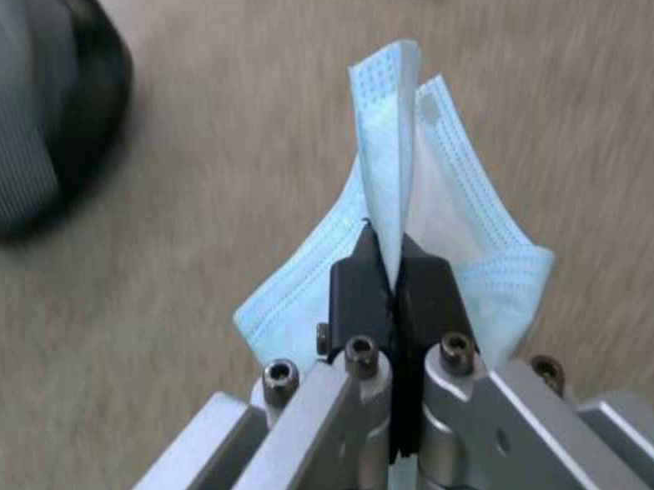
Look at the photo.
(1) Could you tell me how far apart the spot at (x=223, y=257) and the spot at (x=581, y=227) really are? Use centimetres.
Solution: 22.0
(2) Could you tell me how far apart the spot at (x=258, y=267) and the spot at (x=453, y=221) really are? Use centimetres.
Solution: 15.6
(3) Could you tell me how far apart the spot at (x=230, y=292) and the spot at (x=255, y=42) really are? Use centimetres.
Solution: 23.4
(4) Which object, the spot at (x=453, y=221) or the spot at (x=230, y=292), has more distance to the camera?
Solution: spot at (x=230, y=292)
